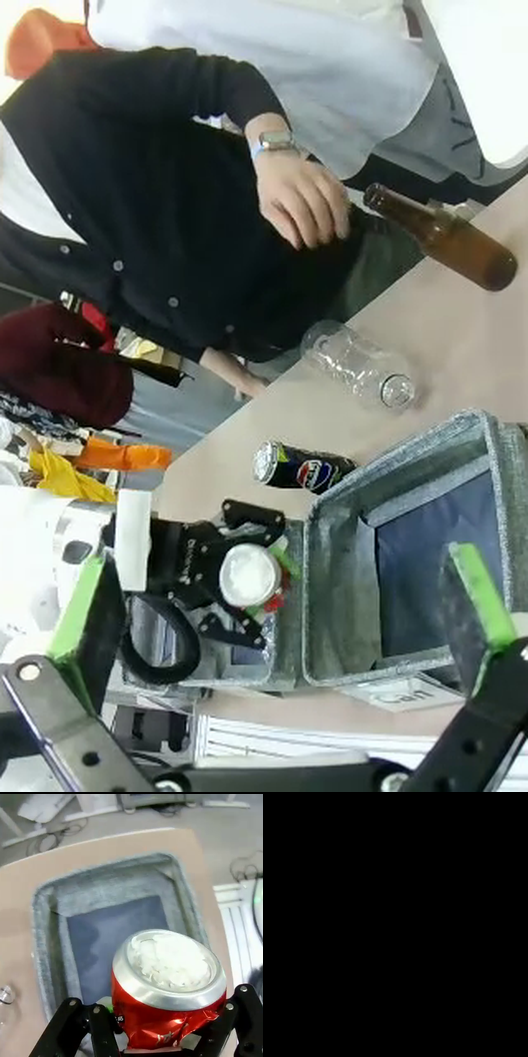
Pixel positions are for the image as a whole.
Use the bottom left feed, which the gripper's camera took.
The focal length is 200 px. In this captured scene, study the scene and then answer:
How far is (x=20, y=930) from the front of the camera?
334 millimetres

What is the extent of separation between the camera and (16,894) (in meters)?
0.35

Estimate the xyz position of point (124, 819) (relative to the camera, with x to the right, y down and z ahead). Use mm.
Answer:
(-40, -803, 1370)

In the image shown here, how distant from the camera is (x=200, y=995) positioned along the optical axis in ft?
0.28

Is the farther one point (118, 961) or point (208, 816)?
point (208, 816)

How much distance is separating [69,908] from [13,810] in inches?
69.24

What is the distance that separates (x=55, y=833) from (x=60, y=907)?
1359 millimetres

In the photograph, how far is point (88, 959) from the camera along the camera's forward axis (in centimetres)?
31.1

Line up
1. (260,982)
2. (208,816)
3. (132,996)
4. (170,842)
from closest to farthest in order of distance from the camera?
(132,996) < (170,842) < (260,982) < (208,816)

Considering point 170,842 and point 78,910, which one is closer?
point 78,910

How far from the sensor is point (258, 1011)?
0.272ft

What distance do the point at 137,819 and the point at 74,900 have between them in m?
1.31

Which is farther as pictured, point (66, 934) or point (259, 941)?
point (259, 941)

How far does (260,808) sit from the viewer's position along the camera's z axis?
4.608ft

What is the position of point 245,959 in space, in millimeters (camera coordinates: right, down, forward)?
(282, 81, 431)

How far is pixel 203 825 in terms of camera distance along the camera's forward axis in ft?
4.47

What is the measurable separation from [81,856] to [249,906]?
1.368 ft

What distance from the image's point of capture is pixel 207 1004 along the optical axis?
8.4 centimetres

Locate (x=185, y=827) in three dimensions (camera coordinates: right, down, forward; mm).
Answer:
(423, -744, 1358)

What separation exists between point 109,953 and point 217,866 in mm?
1274

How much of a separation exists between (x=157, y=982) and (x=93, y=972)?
0.24 m

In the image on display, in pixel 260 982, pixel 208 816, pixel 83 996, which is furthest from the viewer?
pixel 208 816

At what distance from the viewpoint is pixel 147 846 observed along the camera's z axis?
1.155 ft
